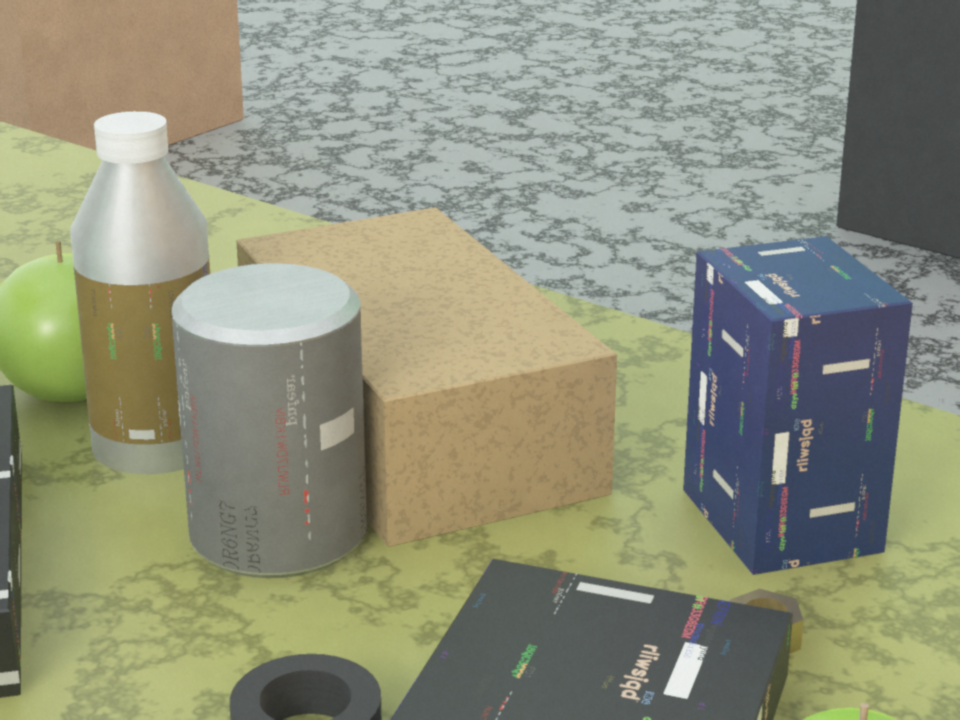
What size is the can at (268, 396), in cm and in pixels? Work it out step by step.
Physical span ~ 12.6 cm
Endpoints: (265, 264), (274, 577)
Apparent span = sqrt((274 - 265)**2 + (577 - 264)**2) = 313 px
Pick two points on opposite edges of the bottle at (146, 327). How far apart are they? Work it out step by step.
Physical span ~ 16.0 cm
Endpoints: (128, 112), (159, 473)
Apparent span = sqrt((159 - 128)**2 + (473 - 112)**2) = 362 px
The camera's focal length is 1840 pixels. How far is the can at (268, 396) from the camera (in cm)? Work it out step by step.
Distance = focal length * physical span / apparent span = 1840 * 12.6 / 313 = 74.1 cm
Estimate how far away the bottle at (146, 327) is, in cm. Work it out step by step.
Distance = focal length * physical span / apparent span = 1840 * 16.0 / 362 = 81.3 cm
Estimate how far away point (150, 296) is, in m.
0.79
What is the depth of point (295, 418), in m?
0.71
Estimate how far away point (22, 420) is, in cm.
86.8
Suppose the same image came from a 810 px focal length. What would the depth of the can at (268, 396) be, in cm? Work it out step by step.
Distance = focal length * physical span / apparent span = 810 * 12.6 / 313 = 32.6 cm
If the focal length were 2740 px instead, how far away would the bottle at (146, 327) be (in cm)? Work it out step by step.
Distance = focal length * physical span / apparent span = 2740 * 16.0 / 362 = 121.1 cm
